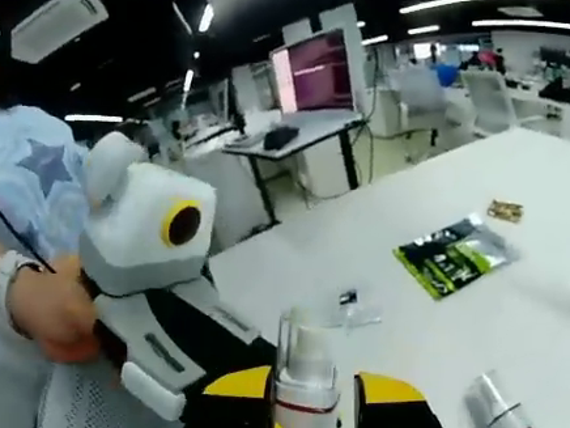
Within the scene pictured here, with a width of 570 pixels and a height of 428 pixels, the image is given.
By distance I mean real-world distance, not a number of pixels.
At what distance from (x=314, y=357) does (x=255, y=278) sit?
321 millimetres

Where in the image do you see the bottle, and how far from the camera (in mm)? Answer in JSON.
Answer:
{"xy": [305, 395], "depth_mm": 87}

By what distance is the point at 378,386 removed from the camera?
8.1 centimetres

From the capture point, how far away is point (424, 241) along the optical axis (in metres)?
0.356

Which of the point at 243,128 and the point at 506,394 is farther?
the point at 243,128

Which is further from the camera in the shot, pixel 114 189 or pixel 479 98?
pixel 479 98

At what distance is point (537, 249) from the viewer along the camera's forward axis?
0.850 ft

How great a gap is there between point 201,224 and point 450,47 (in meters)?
5.545

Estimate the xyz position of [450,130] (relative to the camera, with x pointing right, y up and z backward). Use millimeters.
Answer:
(1498, 824, -2158)

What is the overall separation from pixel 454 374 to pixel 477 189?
0.396 meters

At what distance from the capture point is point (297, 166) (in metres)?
2.115

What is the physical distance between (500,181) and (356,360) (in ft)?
1.578

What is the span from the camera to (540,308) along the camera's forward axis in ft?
0.620

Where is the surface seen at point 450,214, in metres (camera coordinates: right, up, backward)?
(0.271, 0.006, -0.399)

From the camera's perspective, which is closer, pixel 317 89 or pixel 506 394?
pixel 506 394

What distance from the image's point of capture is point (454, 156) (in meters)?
0.615

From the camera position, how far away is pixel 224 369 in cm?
14.1

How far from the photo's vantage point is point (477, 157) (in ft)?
1.895
